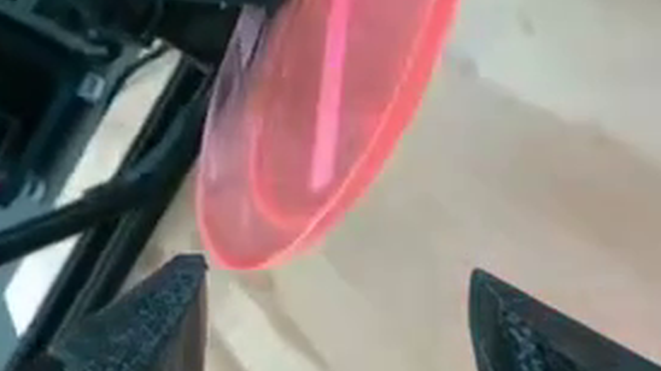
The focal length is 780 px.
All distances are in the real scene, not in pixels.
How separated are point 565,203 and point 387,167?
0.121 m

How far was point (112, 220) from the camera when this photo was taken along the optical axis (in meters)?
0.660

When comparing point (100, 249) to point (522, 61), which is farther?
point (100, 249)

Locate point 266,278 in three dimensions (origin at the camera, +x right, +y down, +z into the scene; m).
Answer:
(-0.045, 0.062, 0.529)

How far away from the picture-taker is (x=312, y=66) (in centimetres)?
28.6

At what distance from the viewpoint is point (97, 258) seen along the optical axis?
2.164 ft

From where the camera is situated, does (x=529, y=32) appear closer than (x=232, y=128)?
No

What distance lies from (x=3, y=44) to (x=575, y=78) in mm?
2573

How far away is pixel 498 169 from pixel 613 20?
0.096 m

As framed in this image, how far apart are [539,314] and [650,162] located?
314 mm

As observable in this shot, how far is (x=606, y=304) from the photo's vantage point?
1.205 feet

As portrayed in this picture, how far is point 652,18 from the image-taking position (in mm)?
399

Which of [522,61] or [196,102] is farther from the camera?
[196,102]

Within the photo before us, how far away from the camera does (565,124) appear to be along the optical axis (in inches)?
16.23

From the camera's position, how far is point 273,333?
1.654 ft

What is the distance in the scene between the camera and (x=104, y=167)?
0.717 m

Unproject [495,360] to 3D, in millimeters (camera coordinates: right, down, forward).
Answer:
(20, 21, 99)
